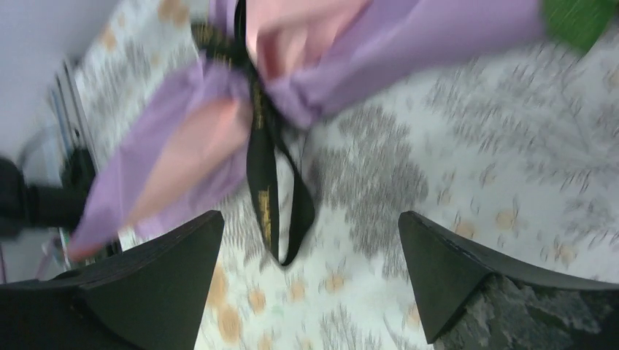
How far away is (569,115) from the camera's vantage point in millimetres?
178

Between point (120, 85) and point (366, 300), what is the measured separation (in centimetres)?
44.6

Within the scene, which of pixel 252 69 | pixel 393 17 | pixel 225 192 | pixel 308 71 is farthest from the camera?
pixel 225 192

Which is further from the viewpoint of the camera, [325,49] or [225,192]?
[225,192]

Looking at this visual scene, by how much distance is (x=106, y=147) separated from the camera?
1.456 feet

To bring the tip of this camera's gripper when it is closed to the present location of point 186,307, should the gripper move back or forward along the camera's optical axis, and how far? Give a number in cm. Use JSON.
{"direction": "back", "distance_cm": 4.3}

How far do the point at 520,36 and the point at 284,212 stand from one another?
198mm

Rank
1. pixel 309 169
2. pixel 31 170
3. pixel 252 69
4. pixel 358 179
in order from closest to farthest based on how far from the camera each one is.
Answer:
pixel 252 69
pixel 358 179
pixel 309 169
pixel 31 170

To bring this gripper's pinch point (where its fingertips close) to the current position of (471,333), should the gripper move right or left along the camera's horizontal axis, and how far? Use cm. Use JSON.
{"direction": "right", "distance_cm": 4.3}

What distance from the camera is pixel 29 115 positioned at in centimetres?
60.0

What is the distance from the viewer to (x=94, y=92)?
490 mm

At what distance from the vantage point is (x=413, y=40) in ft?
0.532

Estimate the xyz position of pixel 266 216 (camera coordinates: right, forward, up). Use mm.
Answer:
(-33, 226, -27)

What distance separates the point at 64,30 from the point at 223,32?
49.9 centimetres

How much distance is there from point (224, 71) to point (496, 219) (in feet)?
0.668

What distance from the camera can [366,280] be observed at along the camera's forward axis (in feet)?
0.736

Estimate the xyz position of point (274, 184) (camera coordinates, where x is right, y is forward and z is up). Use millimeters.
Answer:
(-27, 225, -4)

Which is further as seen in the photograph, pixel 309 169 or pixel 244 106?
pixel 309 169

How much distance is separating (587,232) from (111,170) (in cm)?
33.7

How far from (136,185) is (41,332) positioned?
0.767 ft

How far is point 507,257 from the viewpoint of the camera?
0.090m

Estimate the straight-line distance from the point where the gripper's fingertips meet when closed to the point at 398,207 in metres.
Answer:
0.093

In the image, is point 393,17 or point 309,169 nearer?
point 393,17

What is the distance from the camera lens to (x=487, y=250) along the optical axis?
0.309 ft

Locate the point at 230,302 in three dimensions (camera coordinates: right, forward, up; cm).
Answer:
(-7.5, 28.7, -11.3)

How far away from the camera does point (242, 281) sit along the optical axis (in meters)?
0.283

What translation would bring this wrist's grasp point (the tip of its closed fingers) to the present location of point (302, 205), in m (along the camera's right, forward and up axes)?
(-0.007, 0.106, -0.004)
